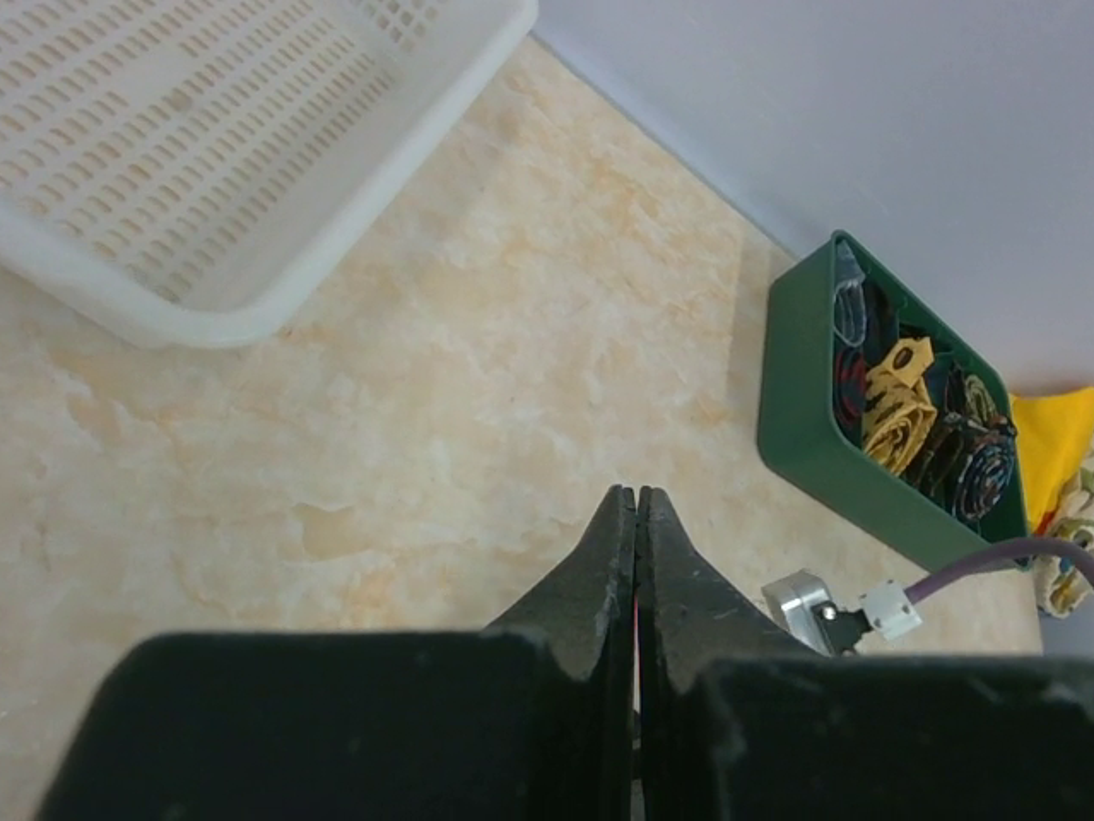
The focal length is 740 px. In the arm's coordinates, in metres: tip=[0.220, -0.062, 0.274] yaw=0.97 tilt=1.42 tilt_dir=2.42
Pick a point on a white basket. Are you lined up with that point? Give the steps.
White basket: at (163, 146)
Spot straight below the gripper: (259, 672)
Offset right in the picture ≈ -0.110 m
Offset up in the picture ≈ 0.246 m
Picture right, in the arm's axes = (cos(yaw), sin(yaw)) = (cos(0.97), sin(0.97)) = (0.565, 0.825)
Picture up, in the arm's axes = (-sin(yaw), cos(yaw)) = (-0.825, 0.565)
Move = offset right × picture right + offset up × picture up = -0.110 × (0.565, 0.825) + 0.246 × (-0.825, 0.565) = (-0.265, 0.048) m
New position = tip + move = (0.220, -0.062) + (-0.265, 0.048) = (-0.045, -0.014) m
Length of the move = √((-0.265)² + 0.048²) = 0.269 m
Lined up (within 0.02 m)? 0.269 ≥ 0.02, so no
